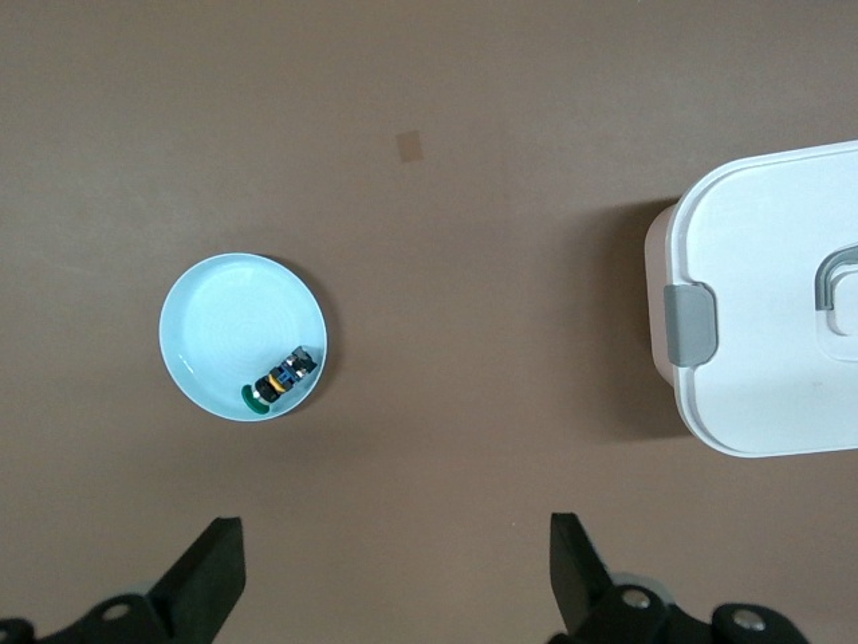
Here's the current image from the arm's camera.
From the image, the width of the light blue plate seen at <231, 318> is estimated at 18.5 cm.
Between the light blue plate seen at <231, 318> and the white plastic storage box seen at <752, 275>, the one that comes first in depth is the white plastic storage box.
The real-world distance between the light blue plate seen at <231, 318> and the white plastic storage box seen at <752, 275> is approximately 50.0 cm.
